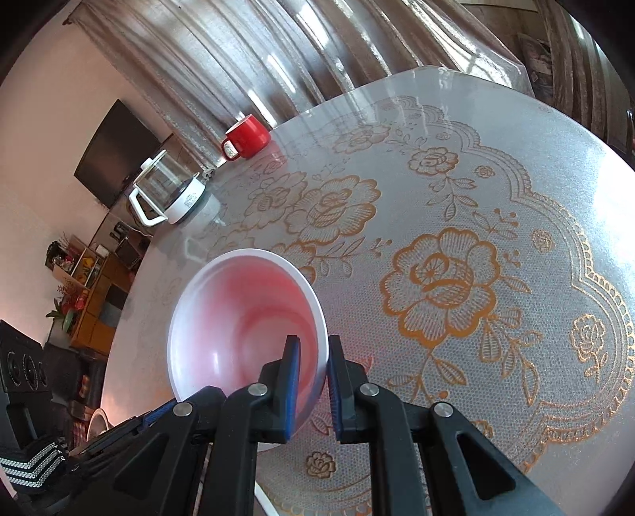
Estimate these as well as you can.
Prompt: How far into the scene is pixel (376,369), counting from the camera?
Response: From where the picture was taken, pixel (376,369) is about 0.140 metres away.

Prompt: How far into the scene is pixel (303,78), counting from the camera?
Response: From where the picture was taken, pixel (303,78) is about 1.184 metres away.

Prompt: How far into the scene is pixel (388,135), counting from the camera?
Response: From where the picture was taken, pixel (388,135) is about 0.281 metres away.

